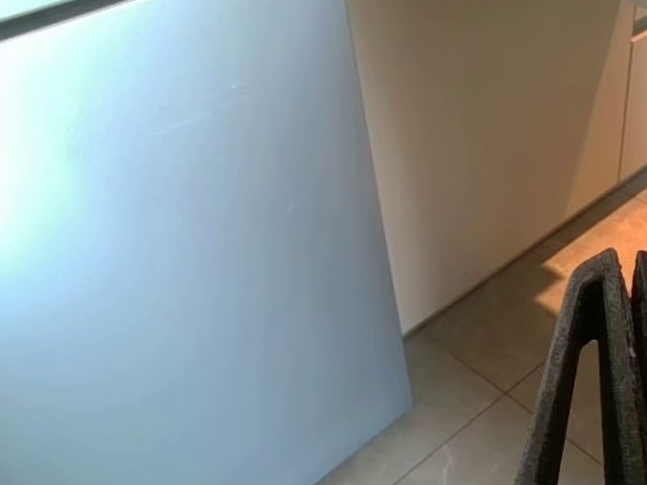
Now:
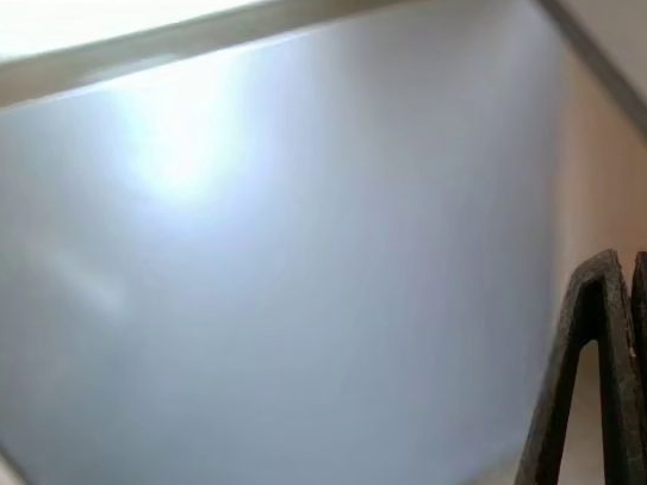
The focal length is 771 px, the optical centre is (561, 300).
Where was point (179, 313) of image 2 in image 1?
out of view
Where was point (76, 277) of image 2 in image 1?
out of view
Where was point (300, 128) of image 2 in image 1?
[94, 123]
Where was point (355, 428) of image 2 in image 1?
[210, 427]
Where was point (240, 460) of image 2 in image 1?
[90, 478]
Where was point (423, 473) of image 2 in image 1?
[291, 464]
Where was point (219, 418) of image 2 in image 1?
[60, 436]
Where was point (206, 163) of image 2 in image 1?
out of view
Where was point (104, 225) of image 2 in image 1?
out of view
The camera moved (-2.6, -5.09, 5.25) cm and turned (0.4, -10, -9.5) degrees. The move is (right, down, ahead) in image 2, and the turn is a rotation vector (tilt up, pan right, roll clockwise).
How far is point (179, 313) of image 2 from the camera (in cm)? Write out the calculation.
In image 1: out of view, so can't triangulate
Depth by eye ~ 68.2 cm
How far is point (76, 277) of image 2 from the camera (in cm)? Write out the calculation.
In image 1: out of view, so can't triangulate
Depth by eye ~ 61.1 cm
